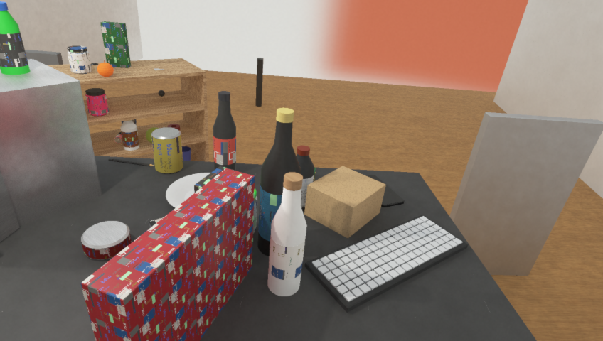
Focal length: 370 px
I want to know how far the box near 344,200 is from the camera. Answer in centimetres. Digits only.
80.5
Which of the bottle near 225,134 or the point at 287,251 is the shorter distance from the camera?
point at 287,251
How far from the bottle near 225,134 is the point at 6,77 (centimetres)? Digits only.
45.8
Let me know the depth of the point at 204,290. Answer in centimetres. Digits only.
54.1
